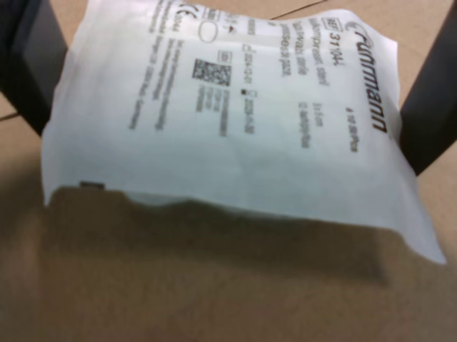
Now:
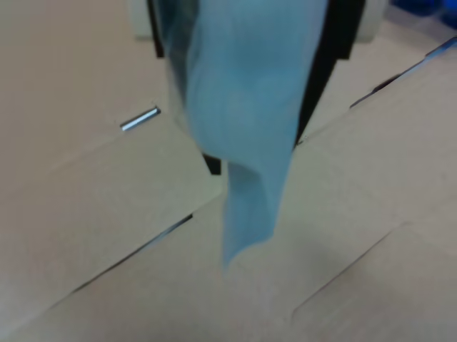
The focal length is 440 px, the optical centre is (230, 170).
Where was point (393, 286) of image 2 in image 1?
out of view
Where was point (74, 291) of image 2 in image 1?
out of view
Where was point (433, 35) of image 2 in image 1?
out of view
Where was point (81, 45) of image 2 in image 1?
out of view
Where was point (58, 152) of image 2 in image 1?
out of view
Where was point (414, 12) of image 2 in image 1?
out of view
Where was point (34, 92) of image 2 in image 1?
out of view
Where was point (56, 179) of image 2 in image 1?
out of view
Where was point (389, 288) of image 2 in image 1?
out of view
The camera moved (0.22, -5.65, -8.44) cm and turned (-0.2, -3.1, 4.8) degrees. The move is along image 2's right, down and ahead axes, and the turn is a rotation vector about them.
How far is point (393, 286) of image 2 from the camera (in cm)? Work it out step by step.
Same point in image 1: out of view, so can't triangulate
Depth ≈ 20.1 cm
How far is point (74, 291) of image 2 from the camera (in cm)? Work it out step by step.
Same point in image 1: out of view, so can't triangulate
Depth ≈ 20.4 cm
